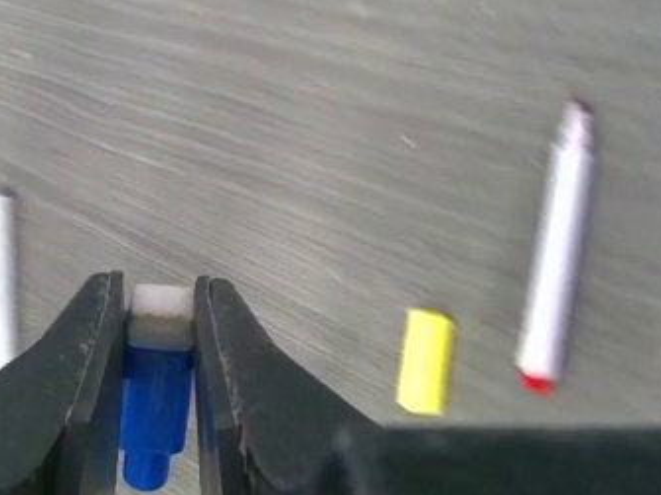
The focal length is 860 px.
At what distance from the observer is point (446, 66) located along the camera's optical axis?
0.960 feet

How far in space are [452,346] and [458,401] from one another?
0.017m

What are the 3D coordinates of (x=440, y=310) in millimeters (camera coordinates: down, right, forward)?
(20, 34, 286)

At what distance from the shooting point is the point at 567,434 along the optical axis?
3.7 centimetres

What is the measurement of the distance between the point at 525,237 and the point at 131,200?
169 millimetres

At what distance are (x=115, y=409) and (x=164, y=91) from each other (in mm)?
262

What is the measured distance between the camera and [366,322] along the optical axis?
29.8 centimetres

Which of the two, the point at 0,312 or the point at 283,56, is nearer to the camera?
the point at 283,56

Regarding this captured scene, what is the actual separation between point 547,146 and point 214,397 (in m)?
0.202

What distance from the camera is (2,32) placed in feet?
1.387

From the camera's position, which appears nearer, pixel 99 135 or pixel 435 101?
pixel 435 101

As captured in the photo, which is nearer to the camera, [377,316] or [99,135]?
[377,316]

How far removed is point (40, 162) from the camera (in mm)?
396

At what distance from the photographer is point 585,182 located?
263mm

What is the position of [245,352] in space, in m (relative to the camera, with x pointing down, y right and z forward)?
(0.013, -0.011, 0.105)

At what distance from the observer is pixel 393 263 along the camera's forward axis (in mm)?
295

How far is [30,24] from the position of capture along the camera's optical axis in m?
0.411

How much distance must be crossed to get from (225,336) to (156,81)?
272mm

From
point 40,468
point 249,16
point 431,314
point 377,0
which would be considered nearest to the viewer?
point 40,468

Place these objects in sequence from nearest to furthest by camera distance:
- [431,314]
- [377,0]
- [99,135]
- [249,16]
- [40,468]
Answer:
[40,468] → [431,314] → [377,0] → [249,16] → [99,135]

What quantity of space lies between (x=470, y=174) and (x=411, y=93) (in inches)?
1.42

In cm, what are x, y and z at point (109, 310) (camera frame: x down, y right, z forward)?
(0.9, -3.2, 12.0)

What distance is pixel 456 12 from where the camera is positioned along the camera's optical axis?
29.2cm
